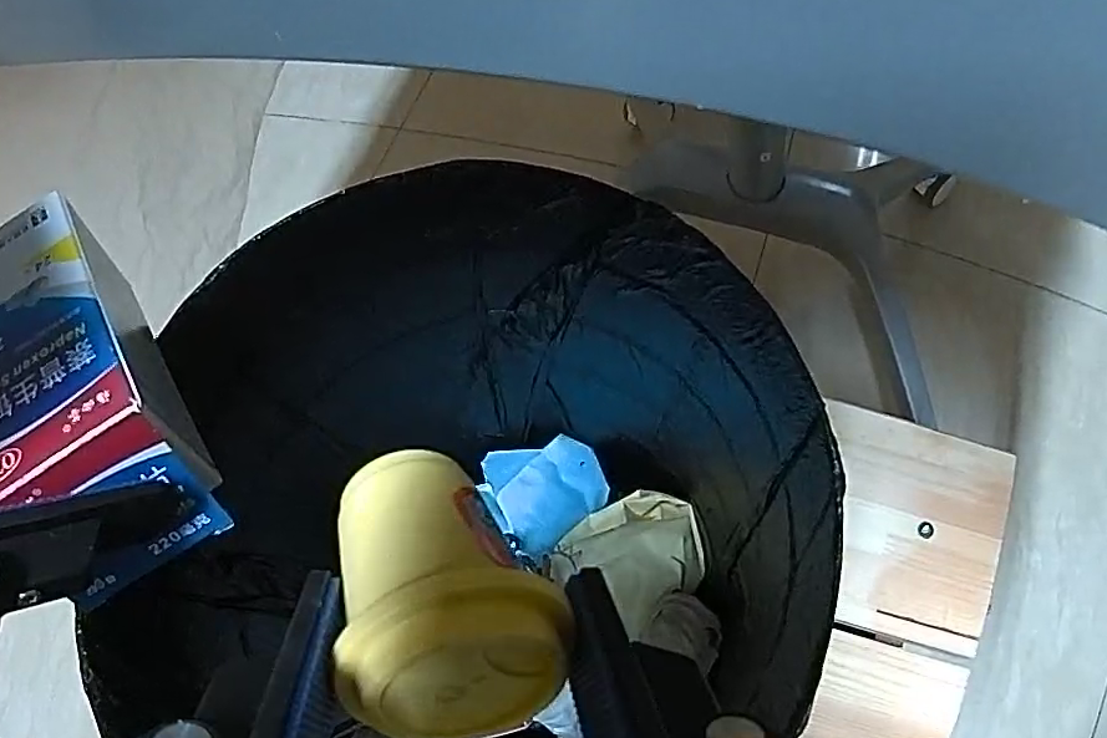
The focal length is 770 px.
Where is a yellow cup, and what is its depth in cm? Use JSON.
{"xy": [456, 641], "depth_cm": 9.6}
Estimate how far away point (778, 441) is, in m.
0.209
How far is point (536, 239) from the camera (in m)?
0.258
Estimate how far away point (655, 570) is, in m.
0.303
